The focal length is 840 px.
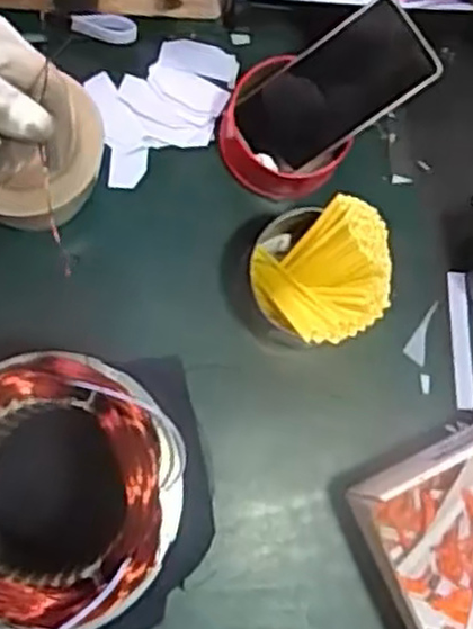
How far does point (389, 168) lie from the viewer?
2.385 feet

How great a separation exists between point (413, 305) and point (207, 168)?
0.676 feet

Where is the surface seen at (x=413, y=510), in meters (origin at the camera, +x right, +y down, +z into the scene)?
(0.133, 0.144, 0.676)

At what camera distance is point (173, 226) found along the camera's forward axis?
69.7cm

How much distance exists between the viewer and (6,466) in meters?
0.633

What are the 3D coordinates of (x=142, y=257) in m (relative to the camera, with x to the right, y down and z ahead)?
(-0.078, -0.049, 0.694)

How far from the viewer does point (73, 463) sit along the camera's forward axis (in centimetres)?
64.4

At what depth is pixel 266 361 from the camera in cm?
68.6

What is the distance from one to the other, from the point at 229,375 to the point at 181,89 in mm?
249

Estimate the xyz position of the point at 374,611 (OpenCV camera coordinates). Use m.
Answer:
(0.098, 0.210, 0.657)

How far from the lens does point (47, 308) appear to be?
27.30 inches

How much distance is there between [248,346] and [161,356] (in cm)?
7.0

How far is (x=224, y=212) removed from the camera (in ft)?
2.295

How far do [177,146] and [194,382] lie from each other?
0.197 m

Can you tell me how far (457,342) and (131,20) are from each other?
1.268 ft

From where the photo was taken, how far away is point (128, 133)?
70.1cm

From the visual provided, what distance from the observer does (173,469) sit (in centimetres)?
52.5

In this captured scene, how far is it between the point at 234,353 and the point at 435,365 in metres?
0.165
